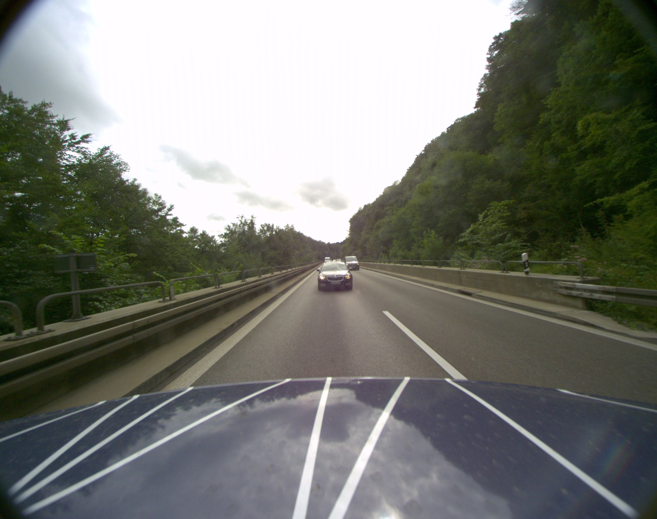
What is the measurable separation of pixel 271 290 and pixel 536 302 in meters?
10.2

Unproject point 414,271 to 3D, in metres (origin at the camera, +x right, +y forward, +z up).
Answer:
(5.90, 16.00, -0.65)

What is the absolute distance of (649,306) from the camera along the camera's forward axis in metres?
4.31

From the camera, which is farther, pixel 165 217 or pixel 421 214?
pixel 421 214

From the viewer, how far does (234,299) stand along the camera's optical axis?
6.93 metres

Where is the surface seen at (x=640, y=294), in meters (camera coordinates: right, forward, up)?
(6.88, 5.11, -0.73)

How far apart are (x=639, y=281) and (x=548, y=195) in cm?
1487

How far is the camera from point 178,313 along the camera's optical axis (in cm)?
451

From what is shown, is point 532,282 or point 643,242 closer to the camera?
point 532,282

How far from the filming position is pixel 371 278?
58.7 ft

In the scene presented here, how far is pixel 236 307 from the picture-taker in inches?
287

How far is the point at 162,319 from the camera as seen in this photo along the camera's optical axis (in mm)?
4082

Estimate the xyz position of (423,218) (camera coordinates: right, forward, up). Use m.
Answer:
(10.91, 26.98, 5.10)

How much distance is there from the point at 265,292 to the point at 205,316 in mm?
5320

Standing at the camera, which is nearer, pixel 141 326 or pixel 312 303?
pixel 141 326

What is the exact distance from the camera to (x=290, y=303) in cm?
893

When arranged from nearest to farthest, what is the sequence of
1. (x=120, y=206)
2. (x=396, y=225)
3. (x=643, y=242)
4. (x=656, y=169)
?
(x=643, y=242) < (x=656, y=169) < (x=120, y=206) < (x=396, y=225)

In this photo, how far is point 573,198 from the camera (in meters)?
15.1

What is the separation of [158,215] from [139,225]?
1.68 meters

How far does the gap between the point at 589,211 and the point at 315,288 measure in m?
19.6

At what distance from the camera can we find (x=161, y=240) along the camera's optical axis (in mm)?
13662

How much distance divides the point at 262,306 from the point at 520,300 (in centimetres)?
835

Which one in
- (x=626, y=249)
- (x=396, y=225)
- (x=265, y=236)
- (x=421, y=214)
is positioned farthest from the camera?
(x=265, y=236)
